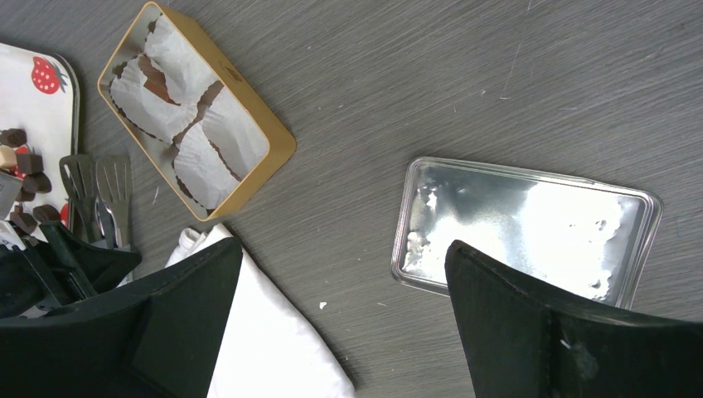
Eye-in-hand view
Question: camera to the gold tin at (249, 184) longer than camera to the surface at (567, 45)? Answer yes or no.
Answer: Yes

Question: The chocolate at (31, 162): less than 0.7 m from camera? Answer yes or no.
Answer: Yes

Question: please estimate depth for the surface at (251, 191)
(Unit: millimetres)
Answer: 369 mm

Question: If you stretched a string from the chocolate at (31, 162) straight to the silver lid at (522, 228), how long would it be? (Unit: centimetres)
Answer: 59.4 cm

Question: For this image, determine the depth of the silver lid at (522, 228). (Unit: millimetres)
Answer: 306 mm

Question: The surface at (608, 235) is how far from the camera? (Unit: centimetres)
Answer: 28.6 cm

